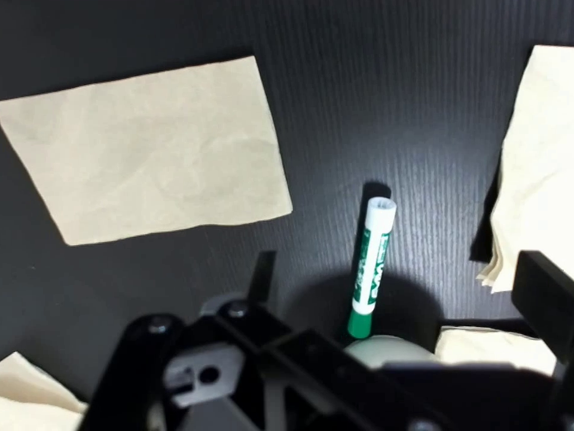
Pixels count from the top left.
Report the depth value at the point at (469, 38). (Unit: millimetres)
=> Approximately 234 mm
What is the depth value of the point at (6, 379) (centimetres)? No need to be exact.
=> Approximately 41 cm
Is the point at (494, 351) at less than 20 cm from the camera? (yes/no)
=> No
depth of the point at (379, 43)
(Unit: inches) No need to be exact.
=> Approximately 9 in
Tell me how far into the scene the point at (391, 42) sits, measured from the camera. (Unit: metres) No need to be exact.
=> Approximately 0.24 m
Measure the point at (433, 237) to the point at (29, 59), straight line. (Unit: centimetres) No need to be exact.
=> Approximately 27 cm
